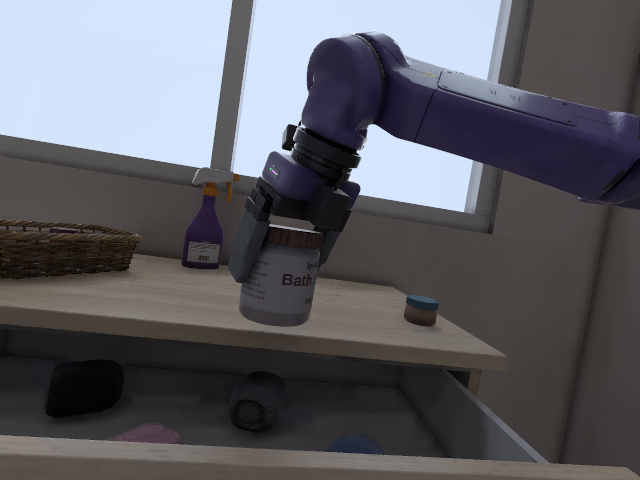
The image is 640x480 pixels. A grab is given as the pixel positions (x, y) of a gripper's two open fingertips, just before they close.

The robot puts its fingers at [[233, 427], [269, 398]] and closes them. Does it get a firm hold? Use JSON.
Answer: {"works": false, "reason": "finger_hits_object"}

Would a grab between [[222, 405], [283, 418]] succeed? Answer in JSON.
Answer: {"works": true}

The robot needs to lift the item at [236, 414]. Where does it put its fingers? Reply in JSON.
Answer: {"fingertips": [[227, 398], [289, 410]]}

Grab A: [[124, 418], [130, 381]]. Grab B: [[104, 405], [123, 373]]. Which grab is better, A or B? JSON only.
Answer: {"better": "B", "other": "slips"}

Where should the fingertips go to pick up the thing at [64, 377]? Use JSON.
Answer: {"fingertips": [[39, 397], [123, 393]]}

